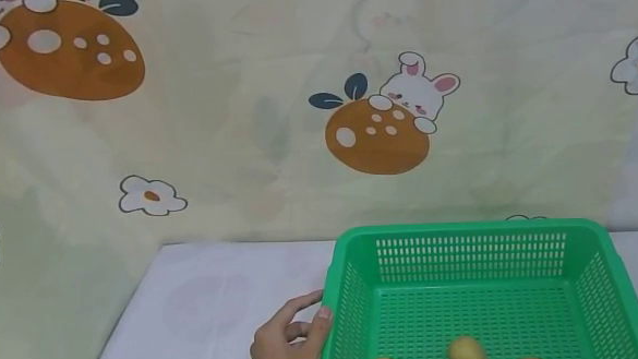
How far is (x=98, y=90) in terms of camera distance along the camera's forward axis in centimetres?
63.0

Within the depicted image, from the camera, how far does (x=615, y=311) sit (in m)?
0.533

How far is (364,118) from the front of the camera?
624 millimetres

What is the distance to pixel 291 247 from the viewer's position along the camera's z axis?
33.67 inches

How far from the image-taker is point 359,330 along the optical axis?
647 mm

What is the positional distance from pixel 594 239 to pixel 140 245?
0.628m

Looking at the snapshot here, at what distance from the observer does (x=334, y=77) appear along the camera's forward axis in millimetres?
588

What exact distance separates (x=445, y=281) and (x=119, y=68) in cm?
49.7

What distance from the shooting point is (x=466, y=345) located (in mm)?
586

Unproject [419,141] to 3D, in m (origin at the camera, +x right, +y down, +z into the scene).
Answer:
(0.125, -0.052, 0.628)

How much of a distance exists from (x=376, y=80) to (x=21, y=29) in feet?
1.150

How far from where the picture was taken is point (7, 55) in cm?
58.3

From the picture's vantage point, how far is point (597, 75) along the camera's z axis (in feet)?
1.743

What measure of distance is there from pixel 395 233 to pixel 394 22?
0.303m

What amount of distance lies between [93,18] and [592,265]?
2.080 ft

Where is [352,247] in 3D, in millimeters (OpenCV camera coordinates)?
(44, 95, 661)

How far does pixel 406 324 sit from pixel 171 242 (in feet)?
1.309

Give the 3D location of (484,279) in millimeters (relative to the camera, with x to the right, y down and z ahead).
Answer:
(228, 156, 693)
